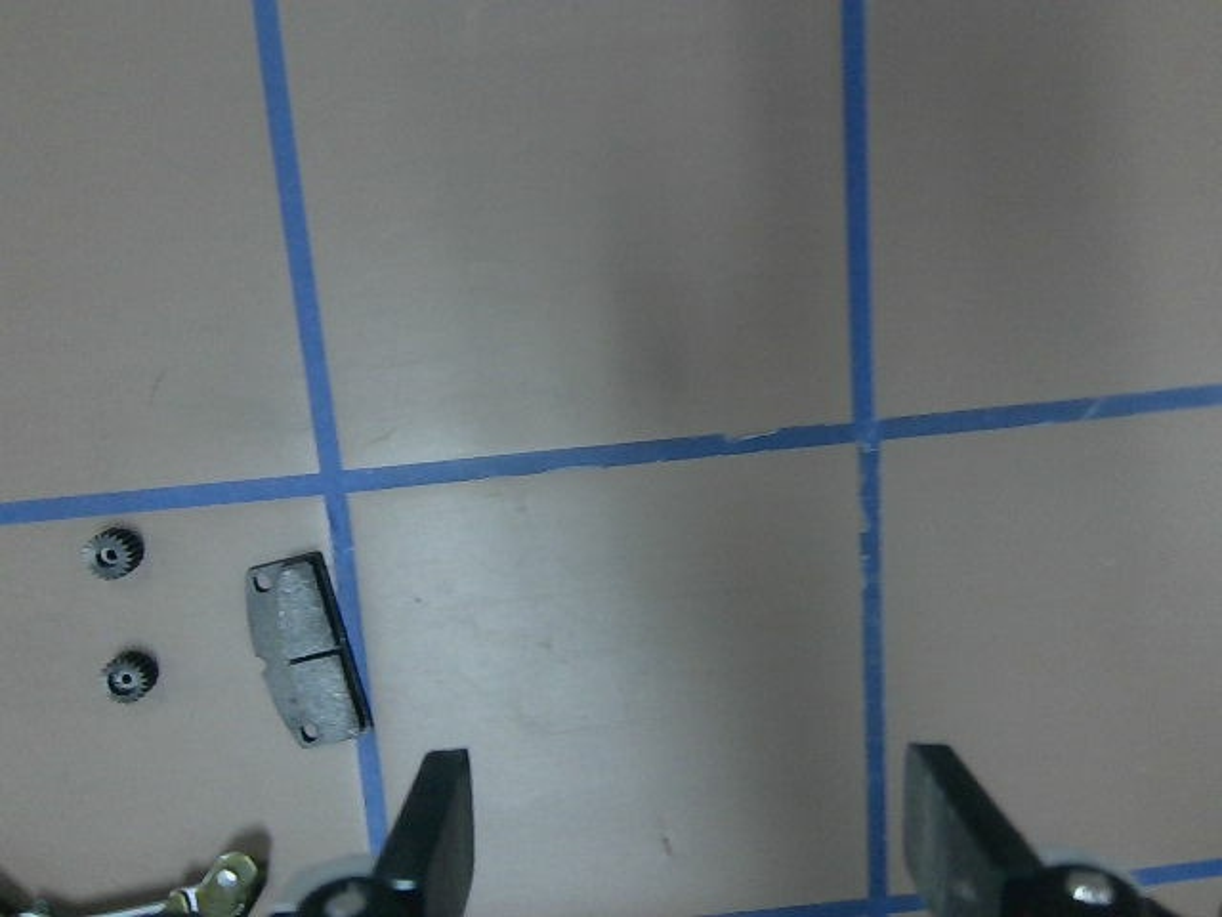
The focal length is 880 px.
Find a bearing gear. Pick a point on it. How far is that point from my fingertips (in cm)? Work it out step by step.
Where the fingertips would meet: pixel (684, 778), depth ≈ 16.0 cm
Bearing gear: pixel (111, 553), depth ≈ 42.5 cm
Forward = object depth - fingertip depth = 42.5 - 16.0 = 26.5 cm
Right of the fingertips ≈ -25.7 cm
Down from the fingertips ≈ -1.2 cm
Straight-line distance = √(forward² + right² + down²) = √(26.5² + (-25.7)² + (-1.2)²) = 36.9 cm
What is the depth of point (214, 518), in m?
0.43
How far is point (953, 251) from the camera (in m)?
0.42
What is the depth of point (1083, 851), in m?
0.47
